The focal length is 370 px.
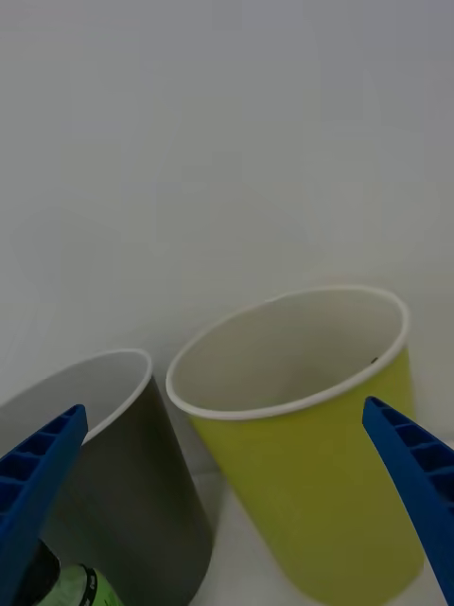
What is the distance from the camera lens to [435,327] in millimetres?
388

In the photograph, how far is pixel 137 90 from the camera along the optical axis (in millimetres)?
370

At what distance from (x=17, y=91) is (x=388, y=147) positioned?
1.256 feet

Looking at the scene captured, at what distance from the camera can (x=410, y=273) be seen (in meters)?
0.374

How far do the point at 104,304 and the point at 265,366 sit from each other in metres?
0.208

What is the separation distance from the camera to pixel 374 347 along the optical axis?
346mm

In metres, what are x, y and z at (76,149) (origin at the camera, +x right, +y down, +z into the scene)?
(-0.162, -0.167, 0.398)

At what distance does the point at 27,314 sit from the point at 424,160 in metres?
0.488

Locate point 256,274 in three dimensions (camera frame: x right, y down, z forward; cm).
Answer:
(3.4, -3.3, 41.3)

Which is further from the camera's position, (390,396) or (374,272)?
(374,272)

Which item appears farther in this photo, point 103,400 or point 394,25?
point 103,400

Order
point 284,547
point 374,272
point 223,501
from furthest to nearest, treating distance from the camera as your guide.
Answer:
point 223,501 > point 374,272 > point 284,547

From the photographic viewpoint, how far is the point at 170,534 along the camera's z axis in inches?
13.68

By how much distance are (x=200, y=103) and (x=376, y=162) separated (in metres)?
0.181

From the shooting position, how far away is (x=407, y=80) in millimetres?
329

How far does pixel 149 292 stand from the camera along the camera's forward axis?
0.440 m

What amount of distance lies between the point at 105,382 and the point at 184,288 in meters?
0.140

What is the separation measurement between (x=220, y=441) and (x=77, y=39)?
40.1 centimetres

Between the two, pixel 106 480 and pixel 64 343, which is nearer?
pixel 106 480

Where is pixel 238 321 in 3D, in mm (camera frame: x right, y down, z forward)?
(14, 19, 406)

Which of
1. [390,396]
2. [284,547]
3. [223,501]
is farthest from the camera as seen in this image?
[223,501]

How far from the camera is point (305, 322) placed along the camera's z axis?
401 millimetres

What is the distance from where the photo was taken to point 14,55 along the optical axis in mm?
376
